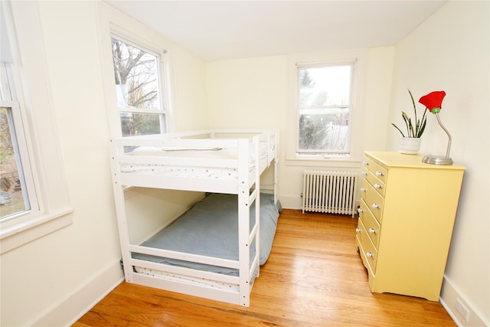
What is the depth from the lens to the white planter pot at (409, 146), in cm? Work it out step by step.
Edge pixels: (398, 145), (420, 145)
Actual size across the view ~ 17.6 cm
Apparent size = 420 - 398 = 22 px
Focal length ~ 220 px
Distance from the camera = focal length * actual size / apparent size = 220 * 17.6 / 22 = 176.0 cm
